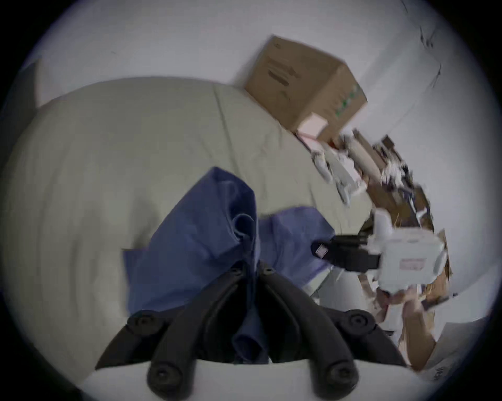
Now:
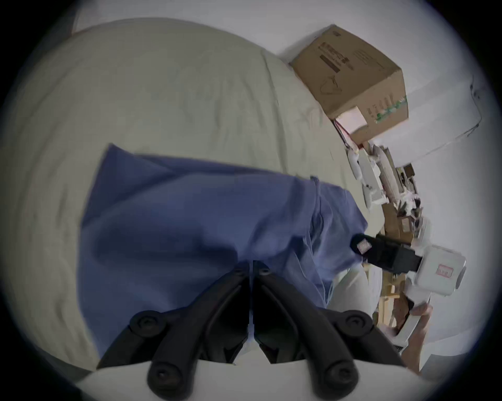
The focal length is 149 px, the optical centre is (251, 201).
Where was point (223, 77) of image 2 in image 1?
[184, 149]
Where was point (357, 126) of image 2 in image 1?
[319, 128]
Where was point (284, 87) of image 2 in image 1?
[239, 126]
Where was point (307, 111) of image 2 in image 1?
[264, 140]
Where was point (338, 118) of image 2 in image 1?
[299, 128]
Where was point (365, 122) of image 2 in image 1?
[325, 122]
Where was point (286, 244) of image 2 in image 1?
hidden
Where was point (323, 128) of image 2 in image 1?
[284, 150]
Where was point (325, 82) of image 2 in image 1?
[278, 98]
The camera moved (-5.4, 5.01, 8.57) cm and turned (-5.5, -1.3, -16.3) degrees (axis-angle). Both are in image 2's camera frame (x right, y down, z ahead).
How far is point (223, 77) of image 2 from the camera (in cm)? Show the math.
In image 1: (184, 149)
Lens distortion: too large to triangulate
Estimated depth ≈ 22.4 cm
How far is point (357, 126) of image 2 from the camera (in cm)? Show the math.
In image 1: (319, 128)
Lens distortion: too large to triangulate
Estimated depth ≈ 64.7 cm
